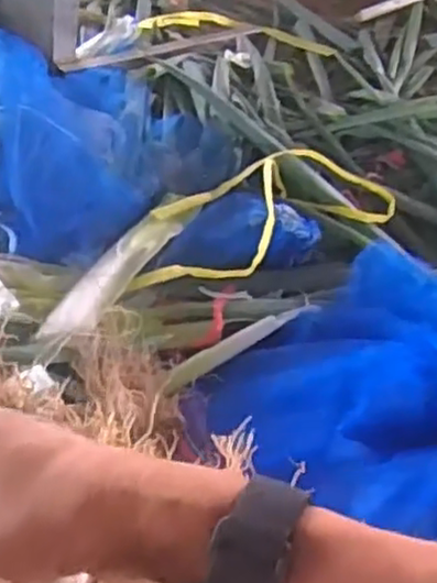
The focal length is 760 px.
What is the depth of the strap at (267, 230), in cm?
89.2
